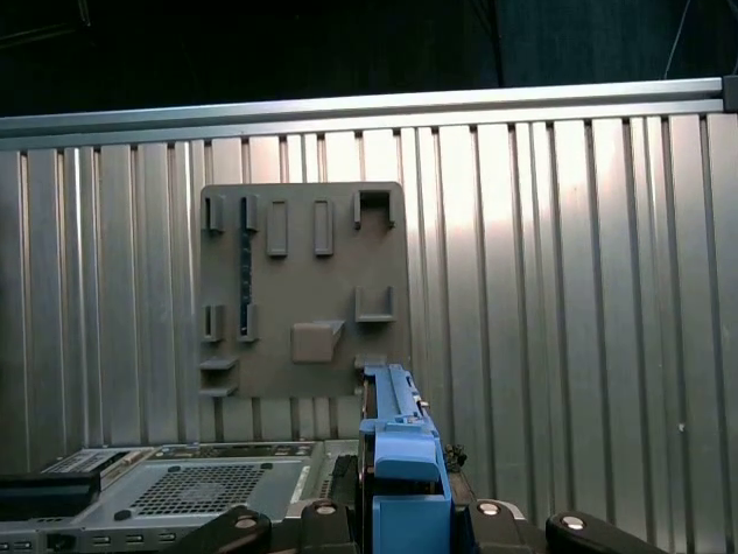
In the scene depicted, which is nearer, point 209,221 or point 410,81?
point 209,221

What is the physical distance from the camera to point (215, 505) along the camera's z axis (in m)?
0.325

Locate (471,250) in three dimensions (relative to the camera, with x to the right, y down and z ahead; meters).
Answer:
(0.105, -0.027, 0.473)

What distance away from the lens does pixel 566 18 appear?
4.187ft

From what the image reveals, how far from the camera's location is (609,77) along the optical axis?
4.153ft

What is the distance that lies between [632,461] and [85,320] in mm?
582

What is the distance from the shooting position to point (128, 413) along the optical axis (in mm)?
473

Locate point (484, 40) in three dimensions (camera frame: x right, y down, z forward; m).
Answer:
(0.320, -0.657, 1.277)

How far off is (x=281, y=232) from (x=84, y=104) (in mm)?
1202

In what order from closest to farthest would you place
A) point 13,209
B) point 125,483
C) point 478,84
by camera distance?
point 125,483, point 13,209, point 478,84

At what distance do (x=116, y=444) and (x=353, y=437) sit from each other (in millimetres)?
247

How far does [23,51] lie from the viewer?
4.005 ft

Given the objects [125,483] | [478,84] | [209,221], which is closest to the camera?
[125,483]

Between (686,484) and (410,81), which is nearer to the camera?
(686,484)

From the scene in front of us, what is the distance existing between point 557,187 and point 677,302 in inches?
6.70

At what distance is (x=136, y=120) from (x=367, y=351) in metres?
0.339

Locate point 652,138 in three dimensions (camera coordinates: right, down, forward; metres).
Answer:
(0.292, -0.143, 0.472)

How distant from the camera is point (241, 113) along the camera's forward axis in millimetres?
477

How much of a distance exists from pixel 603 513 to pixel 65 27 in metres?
1.495

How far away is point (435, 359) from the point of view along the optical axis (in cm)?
47.0

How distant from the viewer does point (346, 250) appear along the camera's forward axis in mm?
464

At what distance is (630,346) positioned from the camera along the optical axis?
0.467 metres

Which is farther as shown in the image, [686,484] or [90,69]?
[90,69]
